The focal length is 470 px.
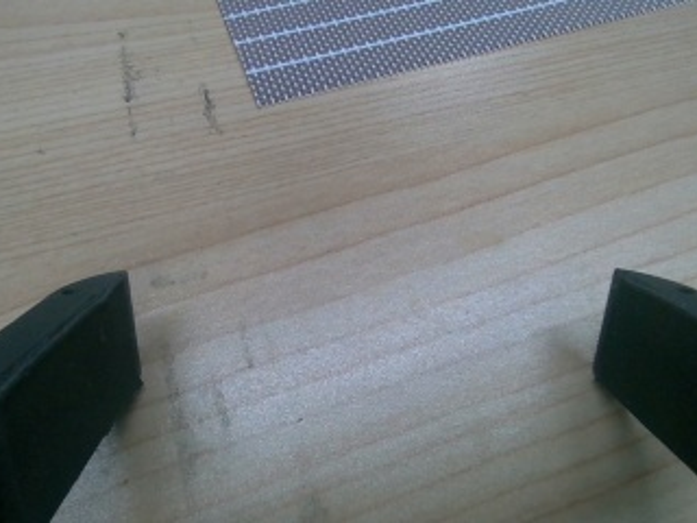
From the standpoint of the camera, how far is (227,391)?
0.10 meters

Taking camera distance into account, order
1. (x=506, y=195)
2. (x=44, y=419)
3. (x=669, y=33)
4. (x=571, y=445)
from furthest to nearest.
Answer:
(x=669, y=33), (x=506, y=195), (x=571, y=445), (x=44, y=419)

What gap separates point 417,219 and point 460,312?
0.084ft

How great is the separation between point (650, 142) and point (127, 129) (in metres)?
0.14

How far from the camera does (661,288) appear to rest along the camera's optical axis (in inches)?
2.90

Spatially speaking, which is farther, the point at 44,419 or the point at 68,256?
the point at 68,256

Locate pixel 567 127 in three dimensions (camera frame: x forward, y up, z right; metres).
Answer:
(0.133, 0.037, 0.059)

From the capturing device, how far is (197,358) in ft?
0.33

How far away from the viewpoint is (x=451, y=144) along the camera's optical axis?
128 mm

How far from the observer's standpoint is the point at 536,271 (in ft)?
0.37

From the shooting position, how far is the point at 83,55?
13.6 centimetres

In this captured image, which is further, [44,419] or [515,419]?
[515,419]

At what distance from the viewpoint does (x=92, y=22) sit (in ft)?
0.47

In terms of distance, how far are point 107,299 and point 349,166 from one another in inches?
2.77

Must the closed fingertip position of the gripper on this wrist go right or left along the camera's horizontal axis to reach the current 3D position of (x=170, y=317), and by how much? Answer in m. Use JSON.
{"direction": "left", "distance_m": 0.042}

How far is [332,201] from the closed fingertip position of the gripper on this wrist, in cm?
2.4

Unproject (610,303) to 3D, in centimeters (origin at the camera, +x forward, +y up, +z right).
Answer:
(8.0, -0.7, 4.3)

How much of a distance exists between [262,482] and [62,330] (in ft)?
0.16

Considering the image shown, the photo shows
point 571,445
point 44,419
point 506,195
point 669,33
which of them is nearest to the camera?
point 44,419

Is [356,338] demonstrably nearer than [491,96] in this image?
Yes

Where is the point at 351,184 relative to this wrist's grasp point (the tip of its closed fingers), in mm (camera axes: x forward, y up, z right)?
(8, 27, -1)

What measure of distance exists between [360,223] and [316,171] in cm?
1.9

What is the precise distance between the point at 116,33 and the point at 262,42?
46 mm

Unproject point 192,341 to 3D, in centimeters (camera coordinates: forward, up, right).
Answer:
(10.3, -1.8, -3.5)

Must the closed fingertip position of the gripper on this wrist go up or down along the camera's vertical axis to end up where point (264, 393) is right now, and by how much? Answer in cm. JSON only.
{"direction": "down", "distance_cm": 2.1}

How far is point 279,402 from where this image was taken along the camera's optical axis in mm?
99

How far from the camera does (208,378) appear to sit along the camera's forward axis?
0.328 ft
